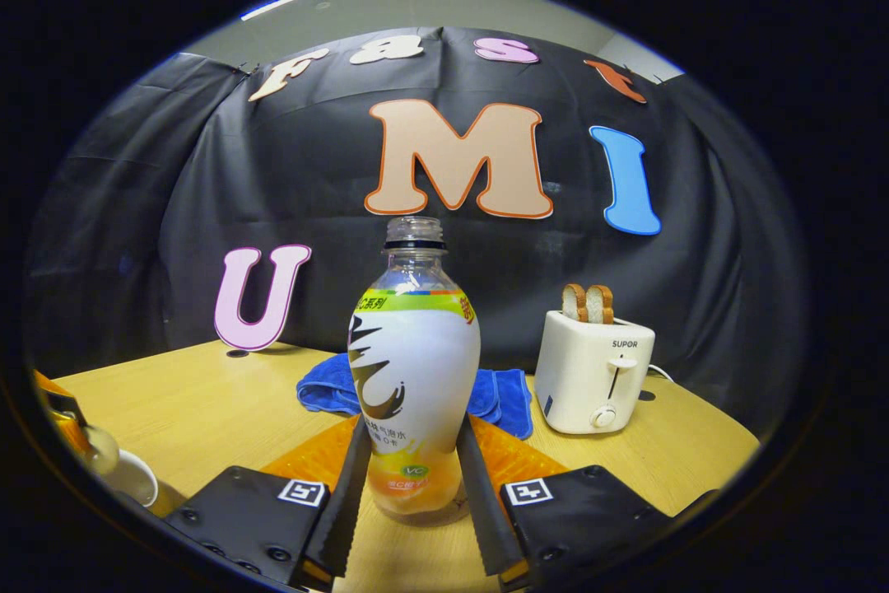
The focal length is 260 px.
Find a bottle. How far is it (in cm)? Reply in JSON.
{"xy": [414, 343], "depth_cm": 9.6}
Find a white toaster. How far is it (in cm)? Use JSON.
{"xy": [593, 359], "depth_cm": 24.6}
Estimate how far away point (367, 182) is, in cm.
49.6
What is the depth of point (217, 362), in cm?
46.1
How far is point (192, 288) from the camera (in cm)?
54.1
